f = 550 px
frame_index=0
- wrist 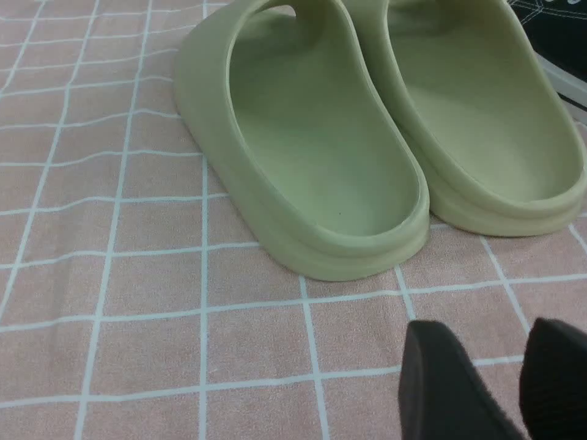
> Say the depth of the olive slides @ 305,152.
~31.6 cm
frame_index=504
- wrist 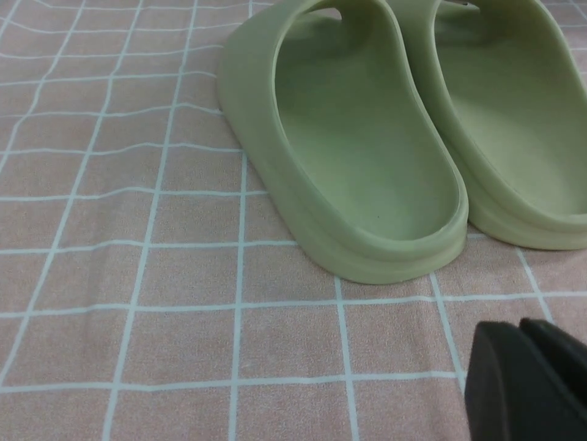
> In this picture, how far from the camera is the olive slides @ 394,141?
~31.3 cm
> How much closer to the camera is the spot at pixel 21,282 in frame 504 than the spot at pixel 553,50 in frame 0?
9.7 cm
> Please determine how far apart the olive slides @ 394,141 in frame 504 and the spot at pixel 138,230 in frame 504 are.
~14.9 cm
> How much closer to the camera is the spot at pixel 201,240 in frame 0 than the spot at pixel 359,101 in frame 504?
5.8 cm
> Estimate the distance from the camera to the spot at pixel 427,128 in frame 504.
~29.9 cm
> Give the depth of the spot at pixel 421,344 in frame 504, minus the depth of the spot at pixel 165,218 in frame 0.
-5.4 cm
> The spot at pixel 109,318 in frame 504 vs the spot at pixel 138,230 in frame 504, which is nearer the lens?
the spot at pixel 109,318 in frame 504
